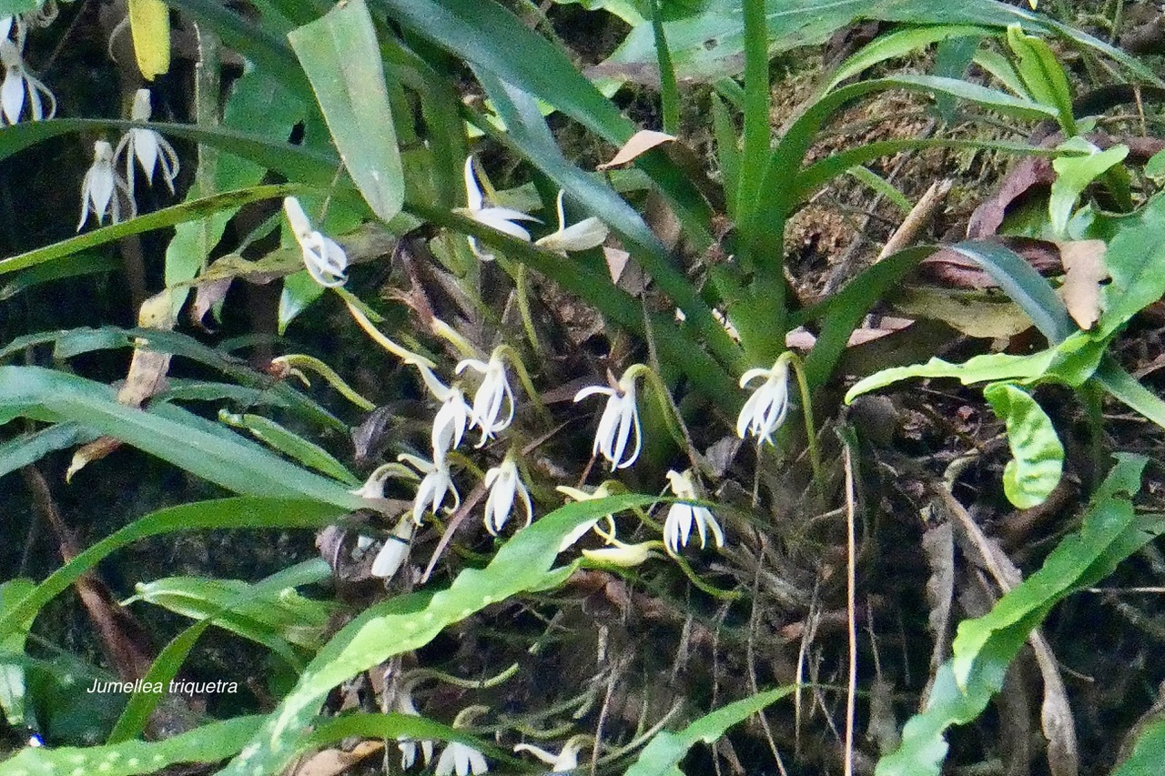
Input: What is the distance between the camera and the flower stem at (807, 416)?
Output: 45.1 cm, roughly.
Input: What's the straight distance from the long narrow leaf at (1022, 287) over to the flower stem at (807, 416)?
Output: About 7.1 cm.
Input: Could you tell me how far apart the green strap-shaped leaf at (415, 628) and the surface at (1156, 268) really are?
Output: I'd say 21.0 cm.
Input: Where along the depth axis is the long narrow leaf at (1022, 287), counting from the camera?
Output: About 41.4 cm from the camera.
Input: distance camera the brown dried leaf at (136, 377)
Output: I'd say 52.4 cm.
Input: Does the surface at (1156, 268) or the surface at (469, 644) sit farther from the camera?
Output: That would be the surface at (469, 644).
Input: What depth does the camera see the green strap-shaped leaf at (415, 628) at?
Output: About 41.1 cm from the camera.
